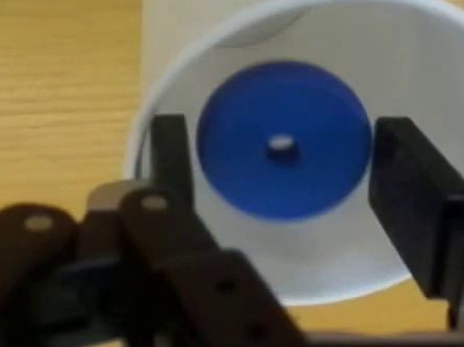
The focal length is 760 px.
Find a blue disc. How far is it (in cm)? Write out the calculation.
Location: (267, 103)
Endpoints: (284, 61), (284, 221)
Span in the image = 221 - 61 = 160 px
Physical span ≈ 3.7 cm
Depth = focal length · physical span / span in the image = 760 · 3.7 / 160 = 17.6 cm
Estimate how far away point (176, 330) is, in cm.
9.7
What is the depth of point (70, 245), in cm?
11.6
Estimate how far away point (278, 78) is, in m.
0.166
